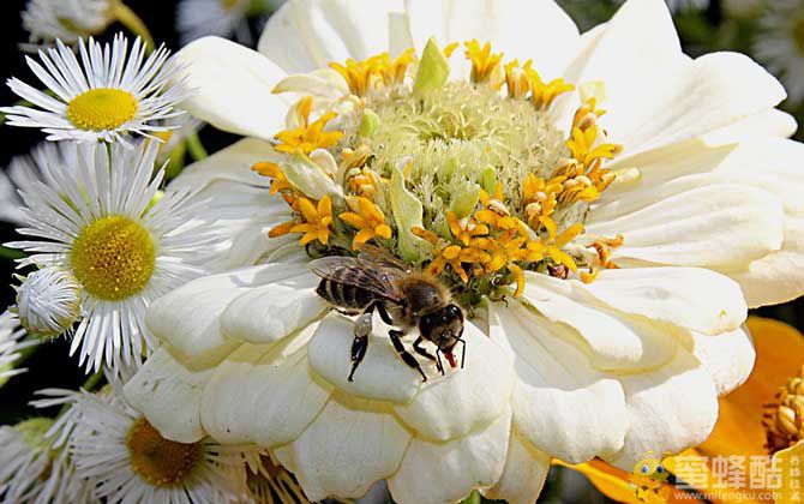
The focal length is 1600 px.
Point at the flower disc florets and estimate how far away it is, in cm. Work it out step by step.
Position in the image: (445, 171)
Edge pixels: (276, 149), (600, 192)
Span in the image = sqrt((600 - 276)**2 + (192 - 149)**2) = 327 px
True span ~ 3.0 cm
Depth = focal length * true span / span in the image = 1600 * 3.0 / 327 = 14.7 cm
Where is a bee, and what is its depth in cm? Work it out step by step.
Position in the image: (391, 305)
Edge pixels: (313, 261), (465, 348)
Span in the image = sqrt((465 - 313)**2 + (348 - 261)**2) = 175 px
True span ~ 1.4 cm
Depth = focal length * true span / span in the image = 1600 * 1.4 / 175 = 12.8 cm
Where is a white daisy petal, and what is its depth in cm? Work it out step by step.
Position in the image: (559, 390)
Edge pixels: (503, 309), (603, 453)
Span in the image = sqrt((603 - 503)**2 + (453 - 309)**2) = 175 px
True span ~ 1.4 cm
Depth = focal length * true span / span in the image = 1600 * 1.4 / 175 = 12.8 cm
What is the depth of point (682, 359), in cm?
13.3
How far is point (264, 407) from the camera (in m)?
0.13
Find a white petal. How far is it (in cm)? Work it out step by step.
Position in the image: (697, 226)
Edge pixels: (587, 231), (781, 221)
Span in the image = sqrt((781 - 587)**2 + (231 - 221)**2) = 194 px
True span ~ 1.7 cm
Depth = focal length * true span / span in the image = 1600 * 1.7 / 194 = 14.0 cm
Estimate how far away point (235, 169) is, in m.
0.16
